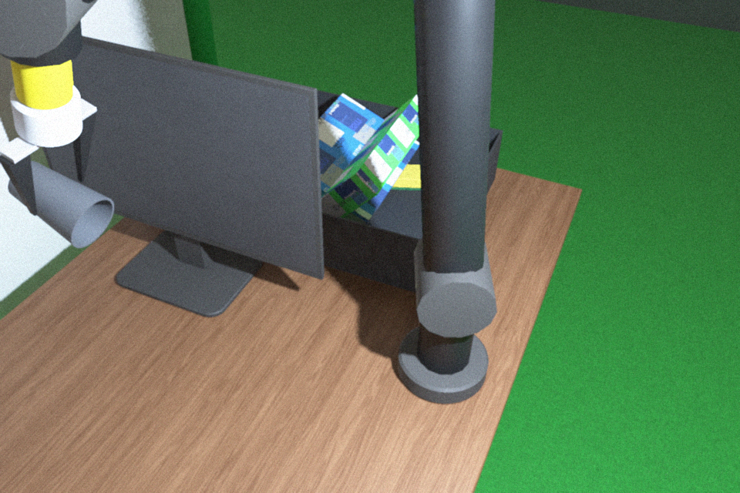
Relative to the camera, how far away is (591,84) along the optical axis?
336.8 centimetres

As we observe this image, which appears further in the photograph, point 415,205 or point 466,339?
point 415,205

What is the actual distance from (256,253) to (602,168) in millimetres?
2093

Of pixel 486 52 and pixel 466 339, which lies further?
pixel 466 339

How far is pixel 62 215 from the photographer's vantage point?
80.0 cm

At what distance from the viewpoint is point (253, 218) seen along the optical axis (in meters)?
1.035

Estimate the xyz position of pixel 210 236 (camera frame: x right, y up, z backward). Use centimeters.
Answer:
(-26.7, 1.7, -110.5)

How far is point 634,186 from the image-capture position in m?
2.691

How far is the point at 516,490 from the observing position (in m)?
1.676

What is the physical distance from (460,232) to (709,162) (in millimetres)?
2461

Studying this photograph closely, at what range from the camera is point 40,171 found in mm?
823

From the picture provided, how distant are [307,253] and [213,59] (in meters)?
1.791

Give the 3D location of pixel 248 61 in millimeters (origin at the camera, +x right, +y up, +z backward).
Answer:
(-642, 980, -3504)

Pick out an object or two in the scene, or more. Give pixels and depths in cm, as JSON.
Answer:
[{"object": "cup", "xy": [68, 206], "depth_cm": 80.0}, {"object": "monitor", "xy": [200, 170], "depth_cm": 101.7}]

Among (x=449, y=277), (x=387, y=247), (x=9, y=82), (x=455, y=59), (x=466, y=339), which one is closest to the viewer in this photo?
(x=455, y=59)

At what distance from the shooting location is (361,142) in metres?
1.326

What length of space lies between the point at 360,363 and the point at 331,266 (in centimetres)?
22.9

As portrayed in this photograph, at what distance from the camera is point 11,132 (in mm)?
1237
